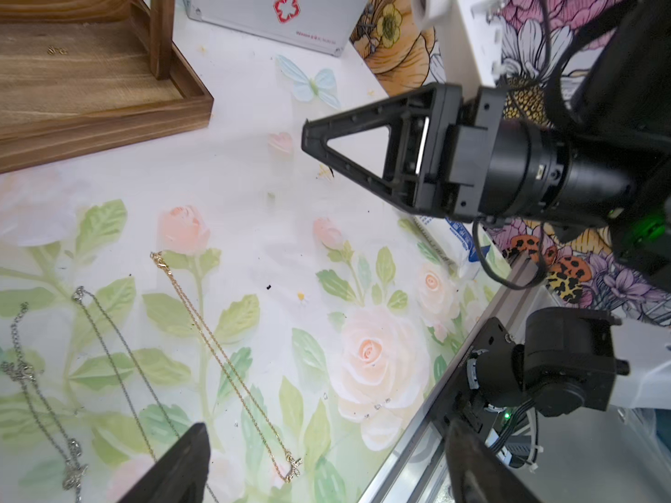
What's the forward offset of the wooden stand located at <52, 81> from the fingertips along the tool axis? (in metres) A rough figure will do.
0.27
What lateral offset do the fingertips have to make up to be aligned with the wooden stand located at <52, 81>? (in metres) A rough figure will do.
left 0.26
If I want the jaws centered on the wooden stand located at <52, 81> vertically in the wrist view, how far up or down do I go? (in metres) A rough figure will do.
up 0.10
